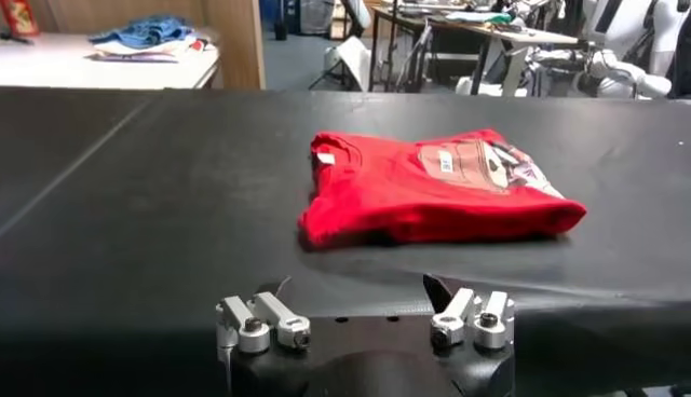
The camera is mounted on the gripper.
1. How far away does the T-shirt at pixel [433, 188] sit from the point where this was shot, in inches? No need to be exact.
14 in.
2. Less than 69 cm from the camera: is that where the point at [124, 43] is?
no
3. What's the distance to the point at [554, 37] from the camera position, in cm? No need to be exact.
About 167 cm.
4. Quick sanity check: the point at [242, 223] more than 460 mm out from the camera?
no
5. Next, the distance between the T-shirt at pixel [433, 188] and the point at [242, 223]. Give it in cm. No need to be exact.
It's about 20 cm.
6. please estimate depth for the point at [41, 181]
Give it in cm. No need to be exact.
That's 40 cm.
